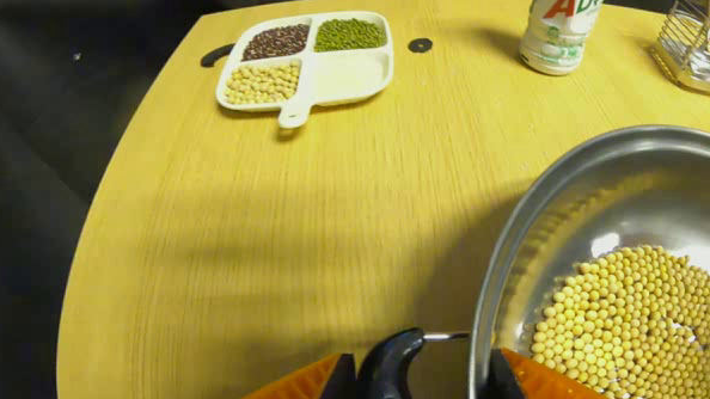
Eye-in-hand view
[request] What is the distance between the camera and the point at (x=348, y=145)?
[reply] 0.290 meters.
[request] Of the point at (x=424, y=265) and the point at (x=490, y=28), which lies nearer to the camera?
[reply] The point at (x=424, y=265).
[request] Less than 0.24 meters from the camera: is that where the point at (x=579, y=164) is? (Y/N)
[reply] Y.
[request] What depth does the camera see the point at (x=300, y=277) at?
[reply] 0.231 meters.
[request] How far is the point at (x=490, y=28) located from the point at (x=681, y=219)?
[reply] 0.317 meters.
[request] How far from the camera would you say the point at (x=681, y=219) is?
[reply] 0.188 meters.
